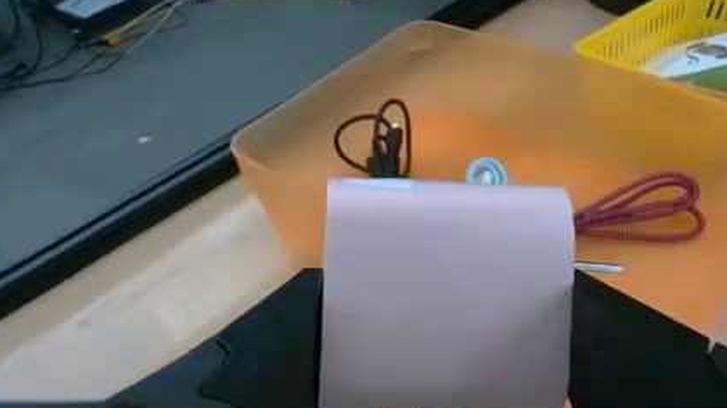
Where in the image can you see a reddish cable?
(646, 204)

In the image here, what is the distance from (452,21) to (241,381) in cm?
50.7

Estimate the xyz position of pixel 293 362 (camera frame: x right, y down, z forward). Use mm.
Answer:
(-10, 23, 80)

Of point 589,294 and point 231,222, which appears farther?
point 231,222

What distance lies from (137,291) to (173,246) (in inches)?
1.50

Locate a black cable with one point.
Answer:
[378, 140]

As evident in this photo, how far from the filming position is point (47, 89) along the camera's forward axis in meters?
2.459

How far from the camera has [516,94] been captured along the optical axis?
1.254ft

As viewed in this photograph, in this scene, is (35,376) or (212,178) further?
(212,178)

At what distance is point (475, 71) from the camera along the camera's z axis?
0.395 meters

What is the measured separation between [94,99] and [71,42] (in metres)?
0.692

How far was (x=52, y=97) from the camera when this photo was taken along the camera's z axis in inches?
94.38

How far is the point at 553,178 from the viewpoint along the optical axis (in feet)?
1.171

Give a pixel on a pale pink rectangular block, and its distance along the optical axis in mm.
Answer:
[447,293], 93 mm

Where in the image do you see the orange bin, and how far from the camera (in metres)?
[542,140], 0.383 metres

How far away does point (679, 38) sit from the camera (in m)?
0.434

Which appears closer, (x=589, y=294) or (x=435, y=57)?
(x=589, y=294)

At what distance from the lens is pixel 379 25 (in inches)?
99.21

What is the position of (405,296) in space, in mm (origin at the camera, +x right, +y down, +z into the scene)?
(7, 15, 93)

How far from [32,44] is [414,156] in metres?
3.122

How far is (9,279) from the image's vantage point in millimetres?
321
